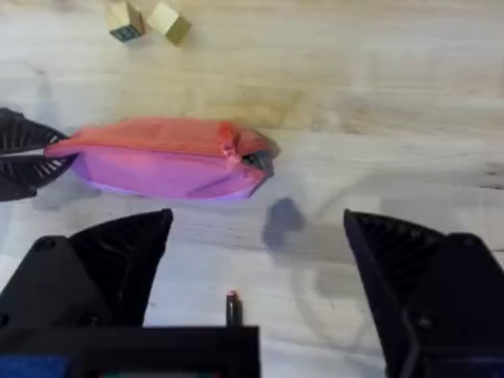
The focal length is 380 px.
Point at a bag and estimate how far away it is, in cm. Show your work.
Pixel: (167, 158)
Edge pixels: (45, 154), (263, 161)
Size in the image = √((263 − 45)² + (161 − 154)²) = 218 px
True size ≈ 21.5 cm
Distance = focal length × true size ÷ size in the image = 380 × 21.5 ÷ 218 = 37.5 cm
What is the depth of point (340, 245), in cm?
40.3
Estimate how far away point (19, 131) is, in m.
0.36
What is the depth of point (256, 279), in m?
0.42
